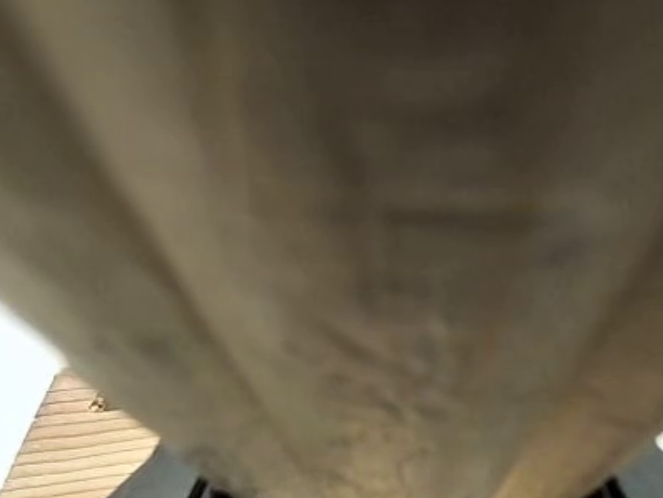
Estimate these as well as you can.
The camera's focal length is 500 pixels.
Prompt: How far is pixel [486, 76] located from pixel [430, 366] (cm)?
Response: roughly 2.4 cm

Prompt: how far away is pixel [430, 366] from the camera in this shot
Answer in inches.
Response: roughly 1.7 in

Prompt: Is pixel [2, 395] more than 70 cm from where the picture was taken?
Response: no

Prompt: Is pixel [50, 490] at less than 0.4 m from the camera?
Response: yes

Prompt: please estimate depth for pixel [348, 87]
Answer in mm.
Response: roughly 33 mm

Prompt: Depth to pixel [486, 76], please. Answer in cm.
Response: roughly 3.1 cm

